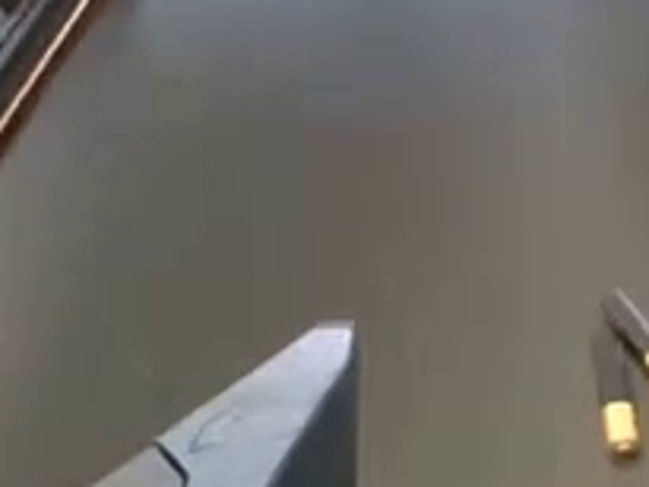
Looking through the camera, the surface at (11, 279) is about 488 mm away.
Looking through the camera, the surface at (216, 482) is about 71 mm away.
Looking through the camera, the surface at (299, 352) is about 99 mm away.
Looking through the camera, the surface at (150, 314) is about 443 mm away.
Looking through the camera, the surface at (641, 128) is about 410 mm away.
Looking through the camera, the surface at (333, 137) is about 473 mm away.
